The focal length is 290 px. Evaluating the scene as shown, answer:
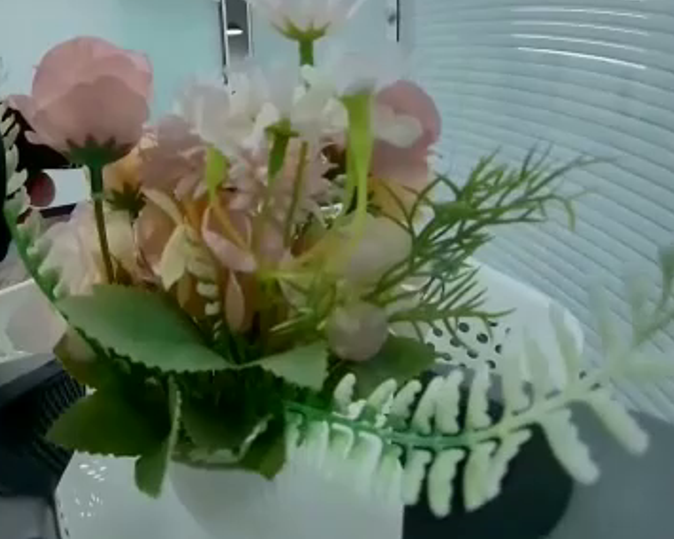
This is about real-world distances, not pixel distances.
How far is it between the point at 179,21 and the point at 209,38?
0.311 metres

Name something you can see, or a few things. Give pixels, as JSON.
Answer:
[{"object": "flowers", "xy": [264, 223]}]

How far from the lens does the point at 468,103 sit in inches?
20.24

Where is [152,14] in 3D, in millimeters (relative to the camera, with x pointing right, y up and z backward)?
(-1364, 2118, -1448)

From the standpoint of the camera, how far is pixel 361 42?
0.647m

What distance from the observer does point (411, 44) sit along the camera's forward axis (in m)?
0.547

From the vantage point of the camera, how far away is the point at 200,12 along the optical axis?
164.5cm

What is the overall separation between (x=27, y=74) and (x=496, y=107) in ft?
10.273

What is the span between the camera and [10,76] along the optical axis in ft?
3.304

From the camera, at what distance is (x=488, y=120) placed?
0.495 meters

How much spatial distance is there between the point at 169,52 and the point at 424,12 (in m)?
2.376

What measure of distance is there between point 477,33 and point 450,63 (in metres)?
0.082

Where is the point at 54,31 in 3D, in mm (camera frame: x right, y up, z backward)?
(-2139, 1934, -1050)

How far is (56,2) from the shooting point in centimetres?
92.4

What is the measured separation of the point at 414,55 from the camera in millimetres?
557
